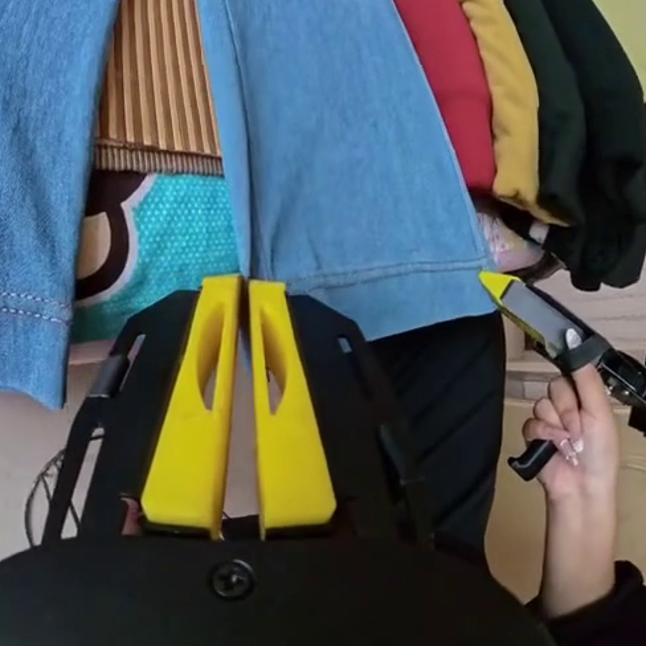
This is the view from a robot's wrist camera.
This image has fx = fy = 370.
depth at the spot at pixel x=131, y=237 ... 0.170 m
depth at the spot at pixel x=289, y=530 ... 0.064 m
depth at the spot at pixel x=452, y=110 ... 0.368 m
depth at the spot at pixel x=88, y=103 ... 0.137 m
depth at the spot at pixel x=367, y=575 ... 0.052 m
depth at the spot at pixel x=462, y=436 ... 0.415 m
